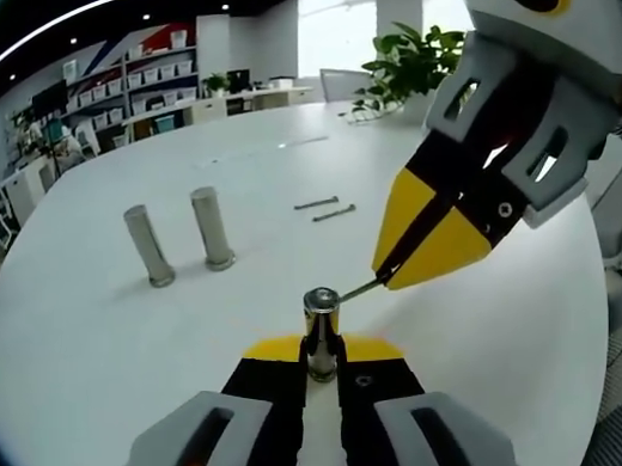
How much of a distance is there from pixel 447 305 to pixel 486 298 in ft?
0.120

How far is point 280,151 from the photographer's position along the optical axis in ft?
1.487

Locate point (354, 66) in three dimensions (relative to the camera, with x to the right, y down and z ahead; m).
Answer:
(0.590, -2.281, 2.900)

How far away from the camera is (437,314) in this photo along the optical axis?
151 millimetres

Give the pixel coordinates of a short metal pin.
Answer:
(319,326)

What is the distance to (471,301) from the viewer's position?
156 millimetres

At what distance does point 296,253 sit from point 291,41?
4.949 m

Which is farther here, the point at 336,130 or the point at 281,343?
the point at 336,130

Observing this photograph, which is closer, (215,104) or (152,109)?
(215,104)

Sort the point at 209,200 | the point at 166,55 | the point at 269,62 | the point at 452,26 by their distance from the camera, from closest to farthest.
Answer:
the point at 209,200 < the point at 452,26 < the point at 166,55 < the point at 269,62

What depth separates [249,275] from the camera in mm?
191

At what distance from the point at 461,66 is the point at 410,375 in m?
0.128

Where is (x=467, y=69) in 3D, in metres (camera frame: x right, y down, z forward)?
(0.069, -0.072, 0.080)

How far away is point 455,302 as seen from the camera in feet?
0.516

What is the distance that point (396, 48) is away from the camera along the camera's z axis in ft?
2.121

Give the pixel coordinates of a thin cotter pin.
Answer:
(358, 289)

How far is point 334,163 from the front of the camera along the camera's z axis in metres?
0.391

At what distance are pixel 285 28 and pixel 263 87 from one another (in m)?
1.691

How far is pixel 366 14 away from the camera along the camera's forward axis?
233.7 cm
